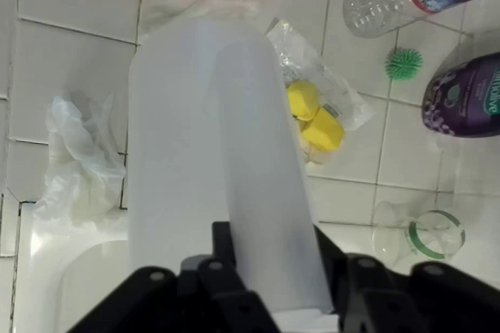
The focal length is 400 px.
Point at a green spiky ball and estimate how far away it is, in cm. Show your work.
Position in the image: (403, 61)
Opposite edges: (404, 49), (404, 79)
Apparent span = 79 - 49 = 30 px
True span ~ 3.8 cm
Distance from the camera = focal length * true span / apparent span = 400 * 3.8 / 30 = 50.7 cm
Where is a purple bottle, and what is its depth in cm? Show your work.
Position in the image: (480, 98)
Opposite edges: (479, 57), (479, 136)
Apparent span = 136 - 57 = 79 px
True span ~ 10.0 cm
Distance from the camera = focal length * true span / apparent span = 400 * 10.0 / 79 = 50.6 cm
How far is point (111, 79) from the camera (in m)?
0.398
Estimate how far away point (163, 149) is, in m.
0.197
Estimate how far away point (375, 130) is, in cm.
51.5
